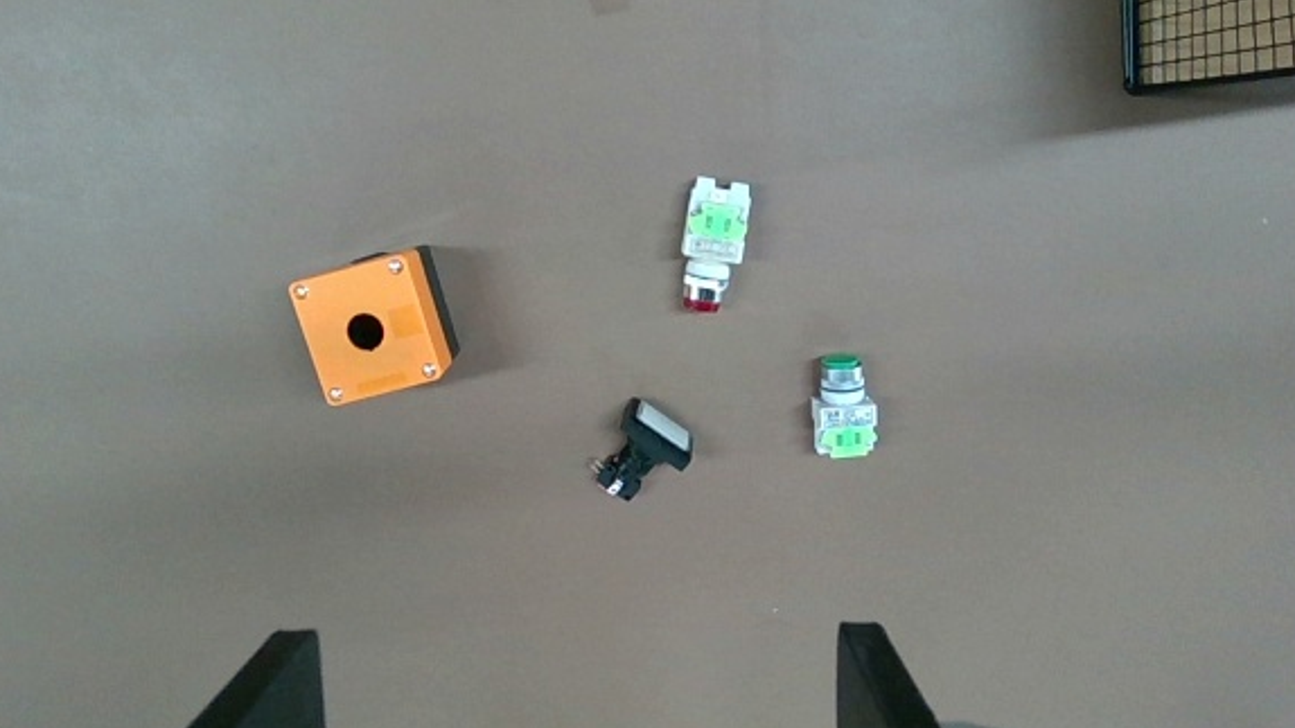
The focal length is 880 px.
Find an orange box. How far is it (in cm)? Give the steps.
Position in the image: (375, 323)
Edges: (356, 263), (394, 388)
Size in the image = √((394 − 356)² + (388 − 263)²) = 131 px
True size ≈ 7.6 cm
Distance from the camera = focal length × true size ÷ size in the image = 880 × 7.6 ÷ 131 = 51.1 cm
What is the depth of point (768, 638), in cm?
62.3
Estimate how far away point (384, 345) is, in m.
0.511
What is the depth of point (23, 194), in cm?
55.3
